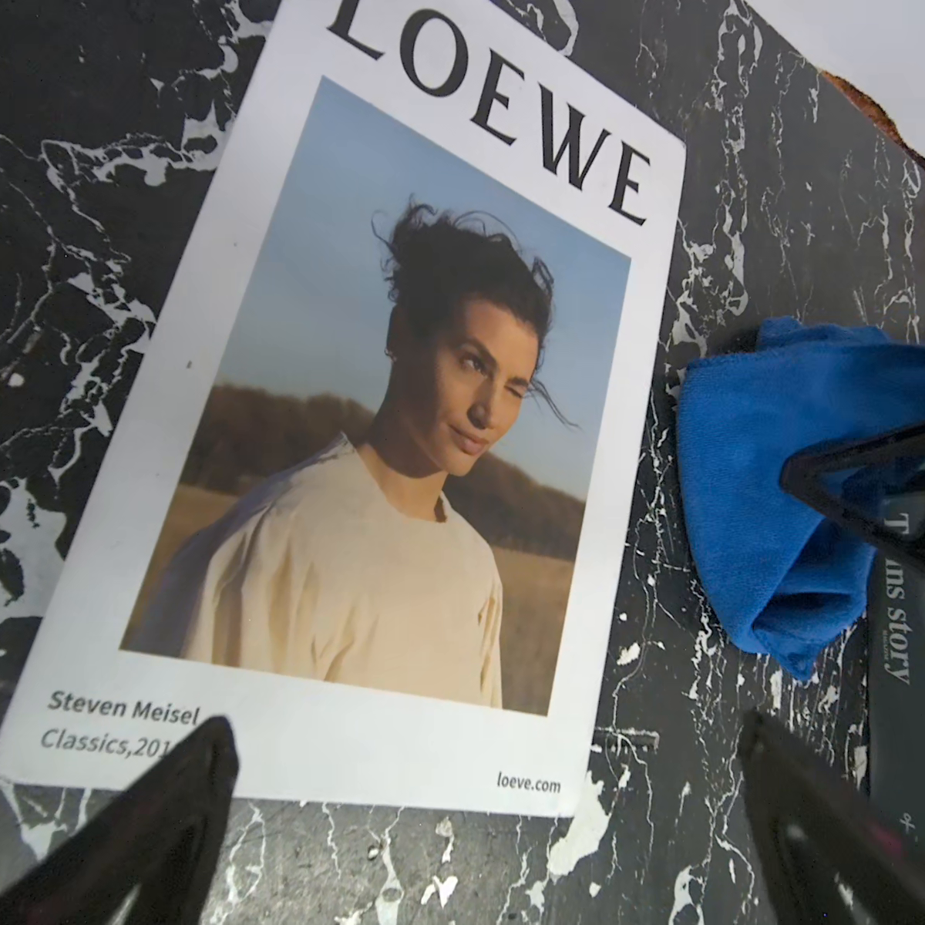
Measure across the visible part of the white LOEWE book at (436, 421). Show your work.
Actual span ≈ 21.0 cm
Opposite edges: (139, 372), (637, 455)
Span in pixels = √((637 − 139)² + (455 − 372)²) = 505 px
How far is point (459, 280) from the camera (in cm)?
22.4
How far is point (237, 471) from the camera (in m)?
0.181
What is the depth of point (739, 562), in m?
0.262
